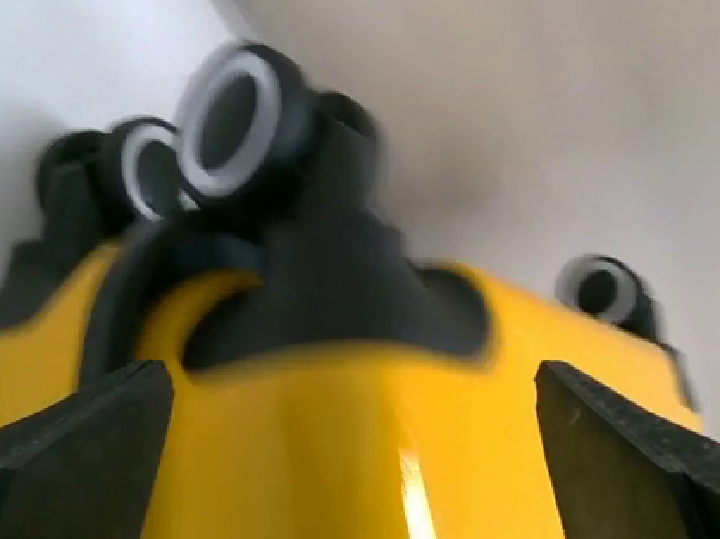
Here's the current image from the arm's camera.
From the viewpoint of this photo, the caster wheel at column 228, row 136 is 0.208 m away.
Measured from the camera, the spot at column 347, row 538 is 0.149 m away.
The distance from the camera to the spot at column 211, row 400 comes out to 0.175 m.
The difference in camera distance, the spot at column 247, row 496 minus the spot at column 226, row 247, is -0.050 m.
